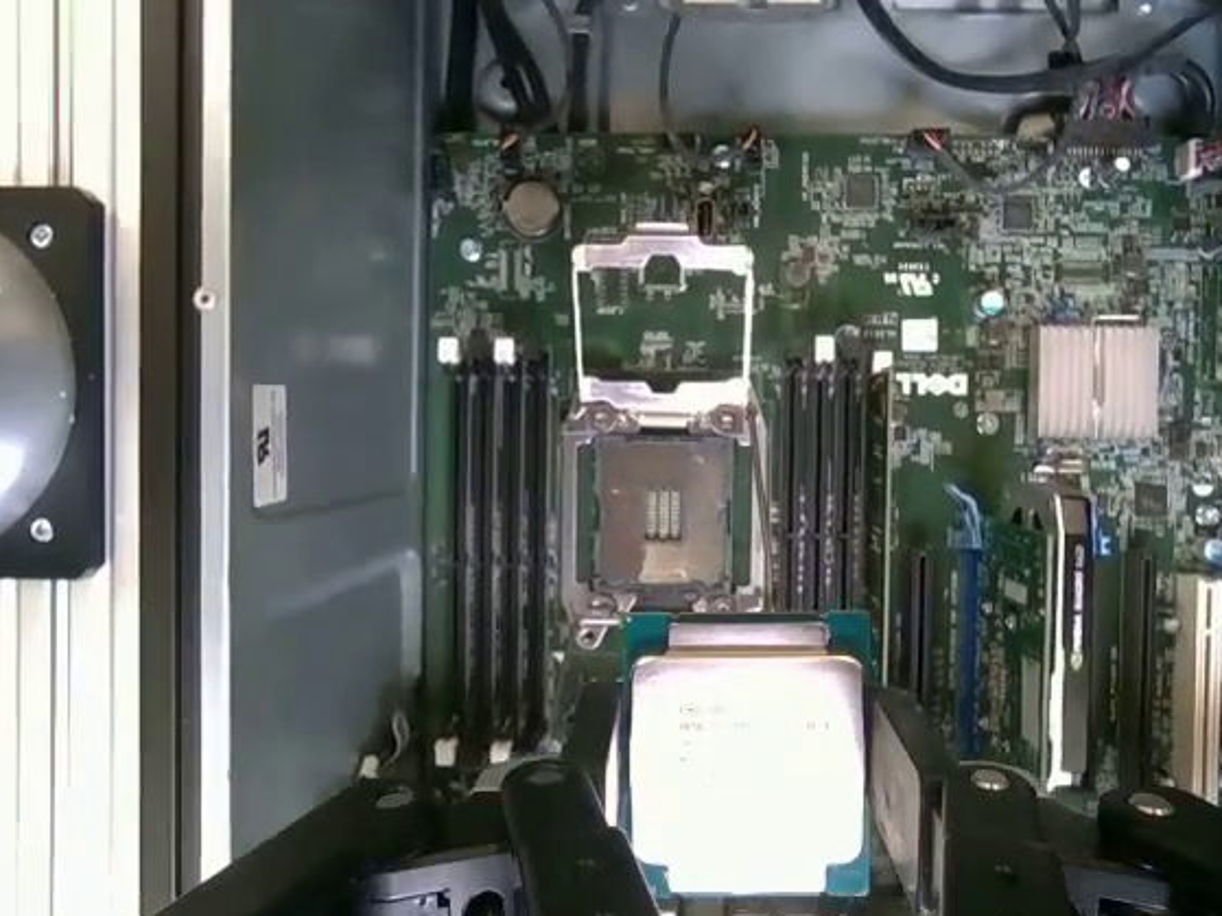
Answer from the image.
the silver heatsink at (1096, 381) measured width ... 1.9 inches
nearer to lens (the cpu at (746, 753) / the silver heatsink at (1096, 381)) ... the cpu
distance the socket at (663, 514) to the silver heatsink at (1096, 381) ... 6.5 inches
